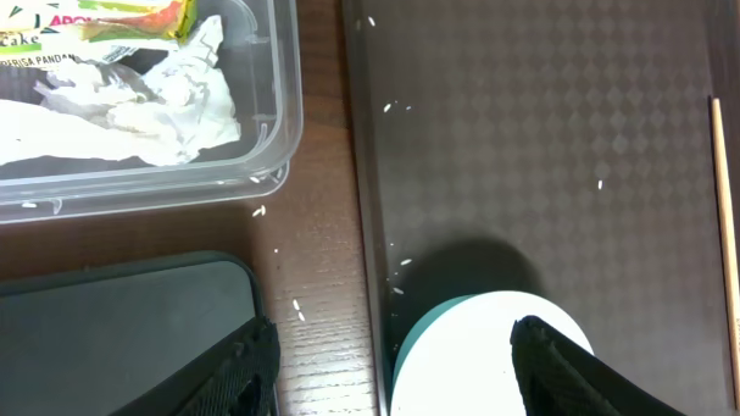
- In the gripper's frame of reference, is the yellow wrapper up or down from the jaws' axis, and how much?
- Up by 6.9 cm
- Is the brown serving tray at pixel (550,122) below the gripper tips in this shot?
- No
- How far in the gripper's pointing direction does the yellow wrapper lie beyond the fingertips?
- 14.5 cm
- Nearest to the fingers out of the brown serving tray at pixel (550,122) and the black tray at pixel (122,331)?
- The black tray
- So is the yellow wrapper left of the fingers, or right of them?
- Left
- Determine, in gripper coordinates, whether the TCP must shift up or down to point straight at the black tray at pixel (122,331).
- Down
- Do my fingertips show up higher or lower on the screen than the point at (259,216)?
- Lower
